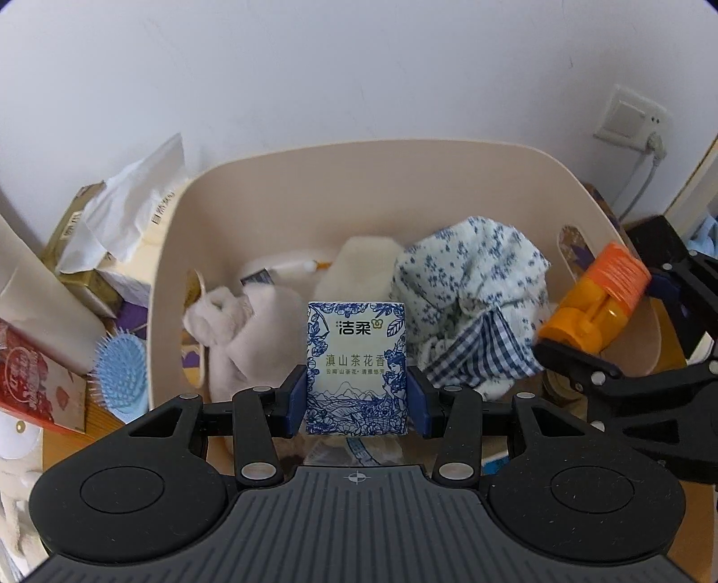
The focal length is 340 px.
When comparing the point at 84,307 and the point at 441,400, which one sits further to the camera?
the point at 84,307

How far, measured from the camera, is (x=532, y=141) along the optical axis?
1.131 ft

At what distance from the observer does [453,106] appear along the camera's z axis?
0.982 feet

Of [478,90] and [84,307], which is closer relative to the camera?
[84,307]

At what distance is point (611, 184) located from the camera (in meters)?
0.420

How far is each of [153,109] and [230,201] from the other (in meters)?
0.149

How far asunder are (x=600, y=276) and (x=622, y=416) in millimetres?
77

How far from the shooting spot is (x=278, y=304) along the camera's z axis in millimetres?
192

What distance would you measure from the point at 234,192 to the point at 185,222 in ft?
0.150

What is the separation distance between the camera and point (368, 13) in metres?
0.207

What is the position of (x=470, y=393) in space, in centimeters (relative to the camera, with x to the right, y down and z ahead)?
(3.6, 3.2, 9.9)

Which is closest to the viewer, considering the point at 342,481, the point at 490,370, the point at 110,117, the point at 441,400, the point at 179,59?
the point at 342,481

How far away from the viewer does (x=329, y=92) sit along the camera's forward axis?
0.273m

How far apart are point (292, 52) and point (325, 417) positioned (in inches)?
11.05

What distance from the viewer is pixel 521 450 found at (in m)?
0.070

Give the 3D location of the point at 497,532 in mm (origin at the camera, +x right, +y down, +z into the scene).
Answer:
(24, 40, 42)

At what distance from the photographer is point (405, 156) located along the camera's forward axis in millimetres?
234

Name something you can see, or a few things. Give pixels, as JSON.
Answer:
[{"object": "white switch-and-socket plate", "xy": [633, 116]}, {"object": "pale cable", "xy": [653, 171]}]
